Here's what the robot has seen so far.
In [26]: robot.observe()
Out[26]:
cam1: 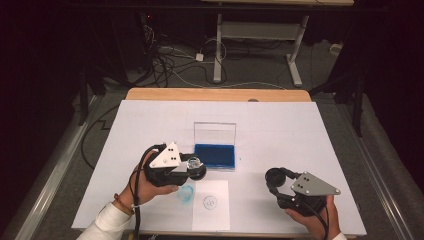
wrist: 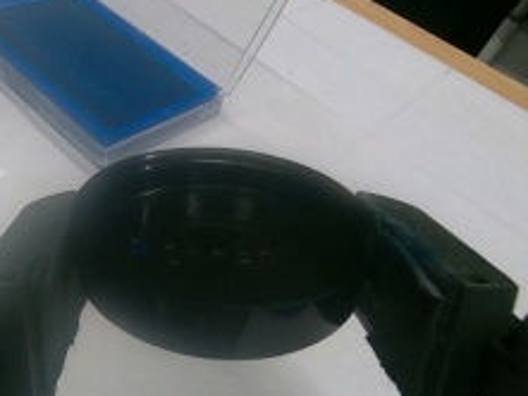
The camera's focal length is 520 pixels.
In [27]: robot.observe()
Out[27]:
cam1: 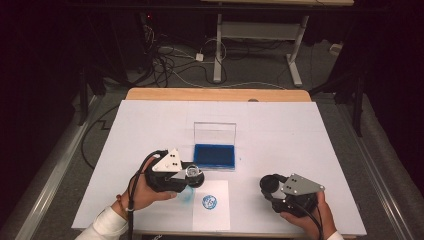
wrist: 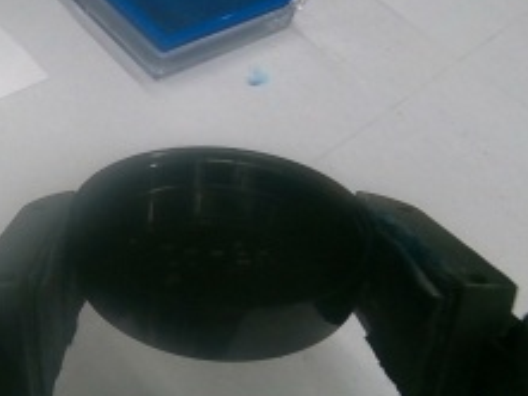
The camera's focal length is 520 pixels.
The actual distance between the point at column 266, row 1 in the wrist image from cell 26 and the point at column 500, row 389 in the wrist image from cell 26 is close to 10 inches.
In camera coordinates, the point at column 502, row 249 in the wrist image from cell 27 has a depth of 9 inches.
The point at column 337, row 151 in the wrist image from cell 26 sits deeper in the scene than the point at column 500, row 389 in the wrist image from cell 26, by 9 inches.
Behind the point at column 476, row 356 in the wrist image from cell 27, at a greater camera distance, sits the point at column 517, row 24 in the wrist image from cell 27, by 10 inches.
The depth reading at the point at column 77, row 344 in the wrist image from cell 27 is 5 inches.
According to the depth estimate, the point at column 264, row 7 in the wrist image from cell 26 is 11 inches from the camera.
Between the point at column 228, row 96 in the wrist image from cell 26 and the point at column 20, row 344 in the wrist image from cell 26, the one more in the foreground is the point at column 20, row 344 in the wrist image from cell 26.
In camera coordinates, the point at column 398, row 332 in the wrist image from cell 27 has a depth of 3 inches.
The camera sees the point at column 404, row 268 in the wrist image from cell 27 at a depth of 3 inches.
